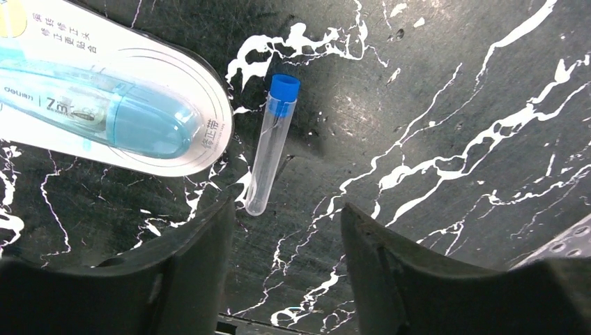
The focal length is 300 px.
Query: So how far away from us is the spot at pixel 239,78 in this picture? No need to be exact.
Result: The depth is 14 cm.
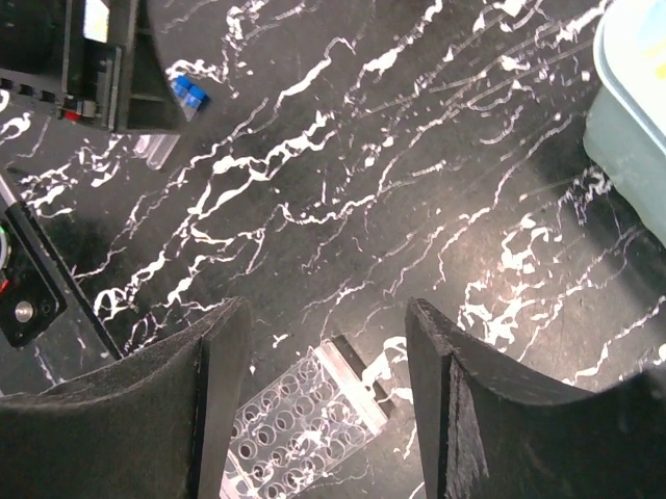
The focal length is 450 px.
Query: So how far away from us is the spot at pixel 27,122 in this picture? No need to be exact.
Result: The depth is 47 cm.
